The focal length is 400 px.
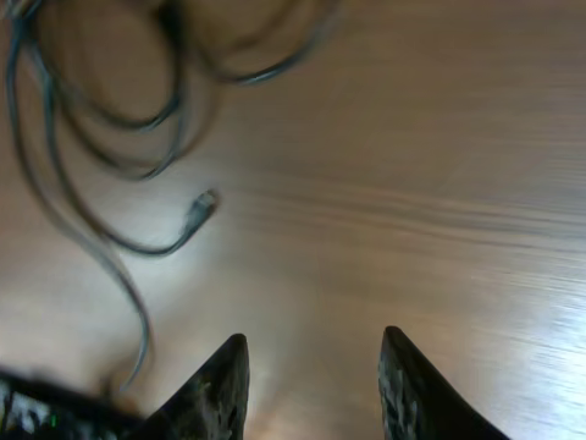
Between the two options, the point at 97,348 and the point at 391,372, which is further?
the point at 97,348

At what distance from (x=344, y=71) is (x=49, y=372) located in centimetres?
59.5

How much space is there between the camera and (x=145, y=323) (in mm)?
439

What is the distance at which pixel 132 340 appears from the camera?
46.2cm

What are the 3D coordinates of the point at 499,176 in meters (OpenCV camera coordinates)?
(0.126, -0.026, 0.234)

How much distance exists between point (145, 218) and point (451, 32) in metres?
0.292

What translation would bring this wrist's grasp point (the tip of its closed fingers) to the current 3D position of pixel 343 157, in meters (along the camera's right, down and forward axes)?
(0.031, -0.077, 0.175)

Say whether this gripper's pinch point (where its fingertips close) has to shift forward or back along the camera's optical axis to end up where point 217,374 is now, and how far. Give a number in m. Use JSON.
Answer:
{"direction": "back", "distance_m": 0.021}

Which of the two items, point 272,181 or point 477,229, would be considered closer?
point 477,229

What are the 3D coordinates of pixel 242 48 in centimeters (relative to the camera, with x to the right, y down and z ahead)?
(-3.4, -11.6, 26.8)

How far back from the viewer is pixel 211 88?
0.290m

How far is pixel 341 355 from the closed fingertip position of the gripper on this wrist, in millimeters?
265

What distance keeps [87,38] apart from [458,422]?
36.3cm

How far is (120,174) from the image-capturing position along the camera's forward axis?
362 millimetres

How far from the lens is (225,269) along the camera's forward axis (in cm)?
35.7

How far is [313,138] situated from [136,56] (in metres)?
0.153

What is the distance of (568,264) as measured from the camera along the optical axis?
237 mm

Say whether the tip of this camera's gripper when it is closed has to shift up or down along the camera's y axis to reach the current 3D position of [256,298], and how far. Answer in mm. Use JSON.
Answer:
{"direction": "down", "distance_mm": 36}

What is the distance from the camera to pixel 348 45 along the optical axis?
0.787 feet

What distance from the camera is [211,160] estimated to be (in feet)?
1.036

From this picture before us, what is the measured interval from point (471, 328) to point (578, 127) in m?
0.151

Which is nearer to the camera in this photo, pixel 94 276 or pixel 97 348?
pixel 94 276

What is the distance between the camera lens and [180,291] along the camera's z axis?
0.394 meters

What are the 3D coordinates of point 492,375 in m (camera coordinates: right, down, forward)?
(0.151, 0.117, 0.291)

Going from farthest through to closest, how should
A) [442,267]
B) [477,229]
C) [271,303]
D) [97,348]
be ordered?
[97,348] → [271,303] → [442,267] → [477,229]

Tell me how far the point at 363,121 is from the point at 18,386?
2.164 ft

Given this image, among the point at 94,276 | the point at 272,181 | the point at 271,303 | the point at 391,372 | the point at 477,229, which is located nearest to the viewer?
the point at 391,372
